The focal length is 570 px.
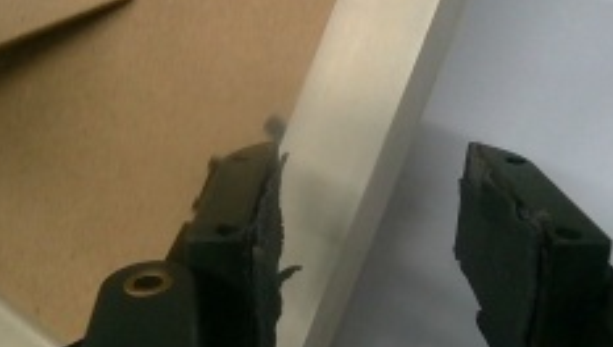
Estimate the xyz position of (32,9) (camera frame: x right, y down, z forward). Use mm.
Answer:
(-74, -44, 154)

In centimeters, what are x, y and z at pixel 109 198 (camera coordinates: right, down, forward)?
(-5.3, 0.7, 15.5)

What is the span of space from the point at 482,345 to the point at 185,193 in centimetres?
9.0

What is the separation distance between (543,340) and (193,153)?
9.5 centimetres

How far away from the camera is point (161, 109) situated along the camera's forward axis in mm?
149

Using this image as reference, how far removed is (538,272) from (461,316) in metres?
0.09

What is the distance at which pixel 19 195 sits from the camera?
0.17 meters

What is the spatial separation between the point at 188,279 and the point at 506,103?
156mm

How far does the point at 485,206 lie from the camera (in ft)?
0.30

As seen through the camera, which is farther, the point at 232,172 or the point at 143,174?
the point at 143,174

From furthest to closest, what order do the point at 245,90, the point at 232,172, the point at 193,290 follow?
the point at 245,90
the point at 232,172
the point at 193,290

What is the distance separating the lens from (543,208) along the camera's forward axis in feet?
0.26

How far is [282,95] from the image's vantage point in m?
0.14

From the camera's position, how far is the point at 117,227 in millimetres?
153

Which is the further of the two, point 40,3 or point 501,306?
point 40,3

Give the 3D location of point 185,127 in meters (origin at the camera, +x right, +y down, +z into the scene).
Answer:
(-0.031, -0.012, 0.146)

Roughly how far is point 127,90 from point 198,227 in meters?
0.09

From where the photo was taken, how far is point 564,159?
0.18 metres

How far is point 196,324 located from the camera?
64mm

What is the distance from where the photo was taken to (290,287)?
4.88 inches

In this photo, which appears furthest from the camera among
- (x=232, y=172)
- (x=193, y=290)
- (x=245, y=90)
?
(x=245, y=90)

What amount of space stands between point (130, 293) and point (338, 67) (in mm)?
72
